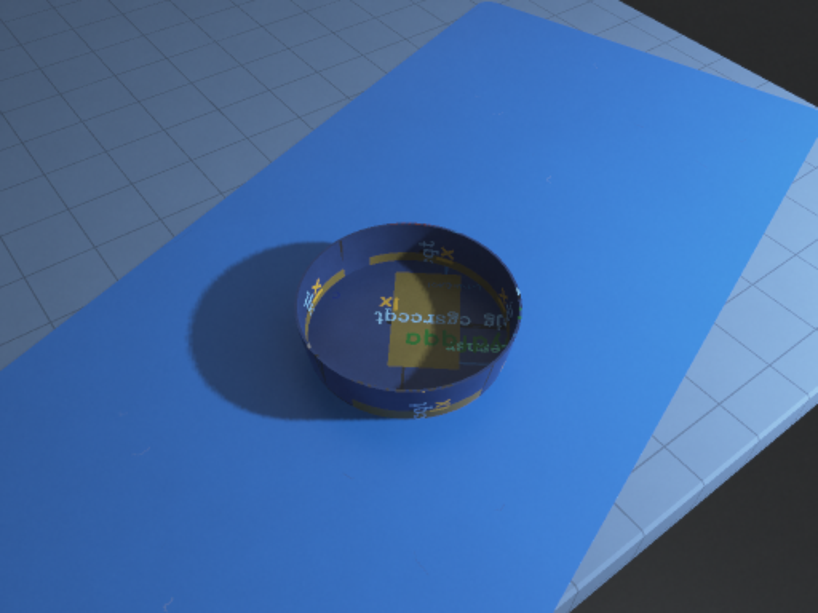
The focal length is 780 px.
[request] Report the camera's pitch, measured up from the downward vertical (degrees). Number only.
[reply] 42
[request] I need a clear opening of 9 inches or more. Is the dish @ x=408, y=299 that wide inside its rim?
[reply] no
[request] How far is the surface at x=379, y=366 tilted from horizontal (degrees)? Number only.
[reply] 0
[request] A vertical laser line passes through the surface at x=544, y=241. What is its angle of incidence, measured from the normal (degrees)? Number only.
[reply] 0
